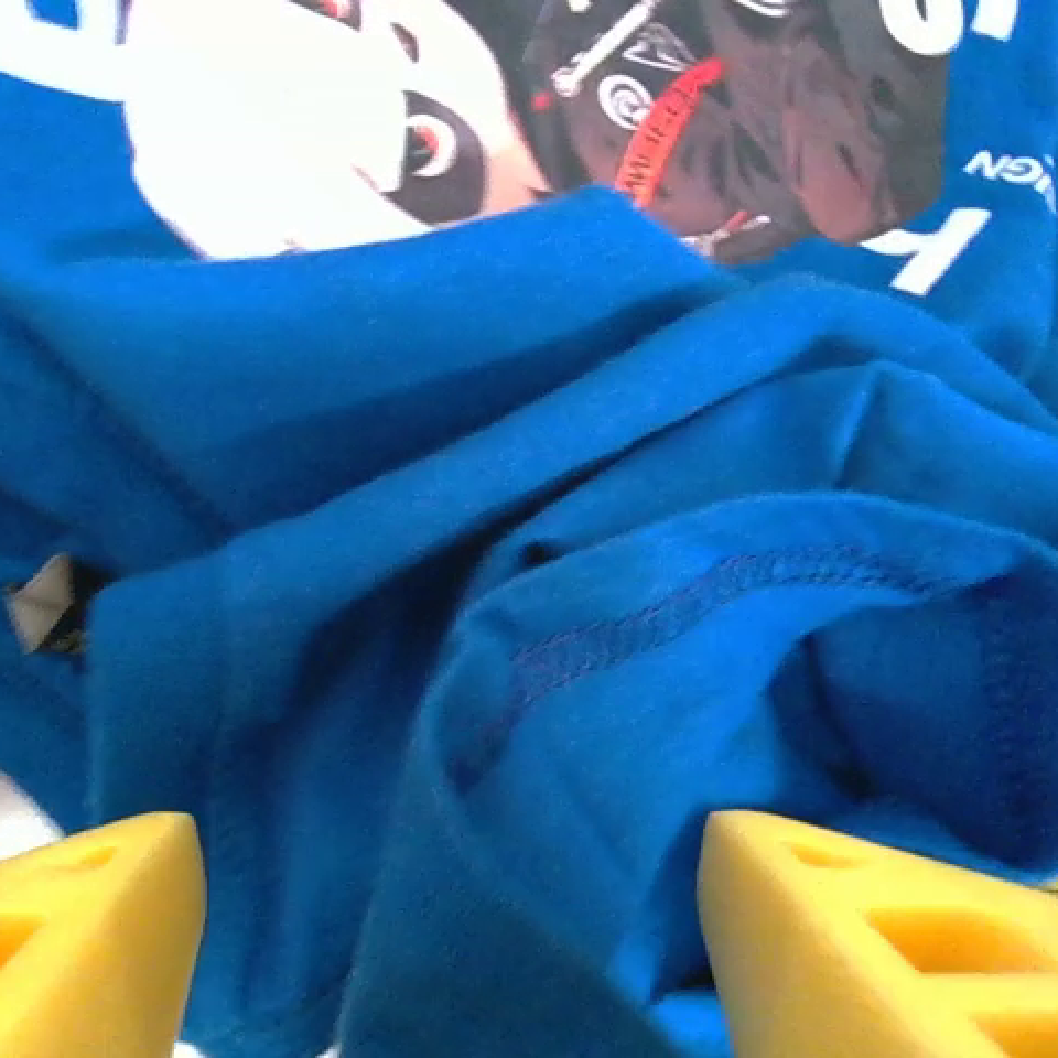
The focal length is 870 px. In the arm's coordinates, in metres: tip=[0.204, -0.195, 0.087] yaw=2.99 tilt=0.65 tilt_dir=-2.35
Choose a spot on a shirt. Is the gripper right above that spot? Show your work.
Shirt: at (633, 441)
Spot straight below the gripper: (451, 859)
Gap right in the image ≈ 0.034 m
Gap up in the image ≈ 0.050 m
Image right, in the arm's axes = (cos(yaw), sin(yaw)) = (cos(2.99), sin(2.99)) = (-0.989, 0.151)
Image up, in the arm's axes = (-sin(yaw), cos(yaw)) = (-0.151, -0.989)
Move = gap right × image right + gap up × image up = 0.034 × (-0.989, 0.151) + 0.050 × (-0.151, -0.989) = (-0.041, -0.044) m
New position = tip + move = (0.204, -0.195) + (-0.041, -0.044) = (0.163, -0.239) m
Length of the move = √((-0.041)² + (-0.044)²) = 0.060 m
Lined up (within 0.02 m)? 0.060 ≥ 0.02, so no
